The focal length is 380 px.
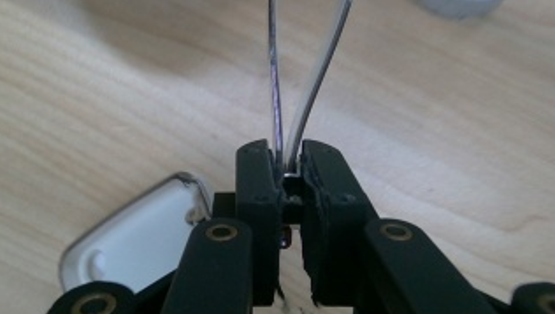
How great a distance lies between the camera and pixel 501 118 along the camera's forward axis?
0.578ft

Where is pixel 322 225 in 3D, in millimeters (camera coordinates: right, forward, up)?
(9, 80, -14)

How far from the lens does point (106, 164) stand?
0.511 feet

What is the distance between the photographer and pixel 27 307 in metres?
0.145

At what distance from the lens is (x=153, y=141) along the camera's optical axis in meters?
0.159

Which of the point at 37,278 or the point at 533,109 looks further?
the point at 533,109

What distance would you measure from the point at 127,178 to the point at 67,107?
4.0 centimetres

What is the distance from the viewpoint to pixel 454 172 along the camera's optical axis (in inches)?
6.72

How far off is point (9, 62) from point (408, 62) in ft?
0.575

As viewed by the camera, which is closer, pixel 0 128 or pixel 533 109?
pixel 0 128

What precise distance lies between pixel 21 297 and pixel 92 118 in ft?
0.253

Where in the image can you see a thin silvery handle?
(320, 74)

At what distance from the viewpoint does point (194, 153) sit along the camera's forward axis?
0.160 m

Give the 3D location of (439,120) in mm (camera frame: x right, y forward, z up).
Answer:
(71, 173, 16)

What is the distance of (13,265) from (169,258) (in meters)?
0.064

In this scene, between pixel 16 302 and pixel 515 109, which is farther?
pixel 515 109

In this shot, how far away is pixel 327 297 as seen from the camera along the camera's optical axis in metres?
0.082

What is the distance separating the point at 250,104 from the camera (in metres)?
0.165
